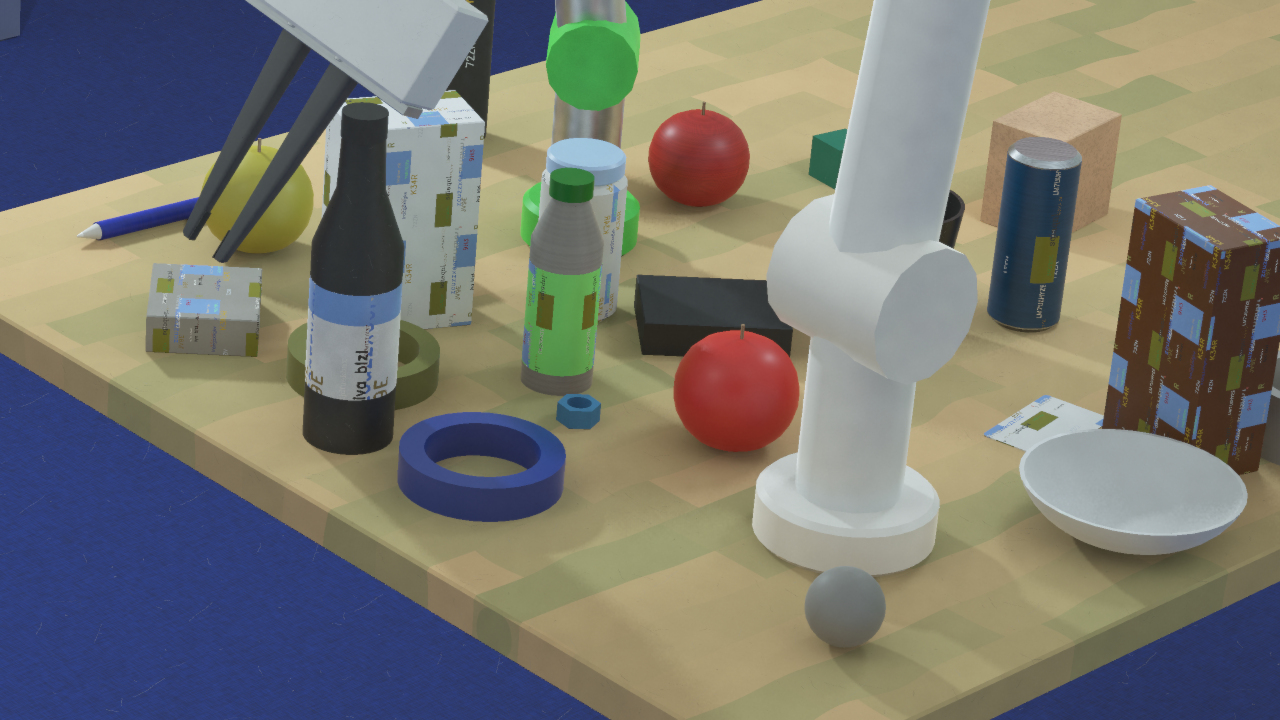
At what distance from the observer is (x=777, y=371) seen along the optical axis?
259.0 centimetres

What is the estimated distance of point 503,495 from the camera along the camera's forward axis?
250.1cm

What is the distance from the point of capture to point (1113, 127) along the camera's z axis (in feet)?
9.84

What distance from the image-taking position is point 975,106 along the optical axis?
3224 mm

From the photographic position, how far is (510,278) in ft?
9.34

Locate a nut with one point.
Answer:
(578,411)

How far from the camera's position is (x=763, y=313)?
2765mm

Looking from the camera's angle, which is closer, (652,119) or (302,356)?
(302,356)

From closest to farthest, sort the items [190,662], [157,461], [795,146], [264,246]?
[264,246]
[795,146]
[190,662]
[157,461]

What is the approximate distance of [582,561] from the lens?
2.47 m

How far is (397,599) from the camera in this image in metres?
3.96

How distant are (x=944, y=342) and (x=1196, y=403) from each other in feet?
0.80

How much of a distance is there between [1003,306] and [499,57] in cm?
256.0

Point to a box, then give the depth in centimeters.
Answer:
(1198, 325), 258.6 centimeters

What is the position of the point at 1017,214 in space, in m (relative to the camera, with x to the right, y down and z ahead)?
(0.268, -0.103, 2.795)

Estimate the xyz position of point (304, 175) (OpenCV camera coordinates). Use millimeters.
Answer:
(-242, -133, 2832)

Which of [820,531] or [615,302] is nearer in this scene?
[820,531]

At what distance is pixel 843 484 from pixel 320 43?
23.04 inches

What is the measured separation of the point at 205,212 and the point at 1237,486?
81.1cm
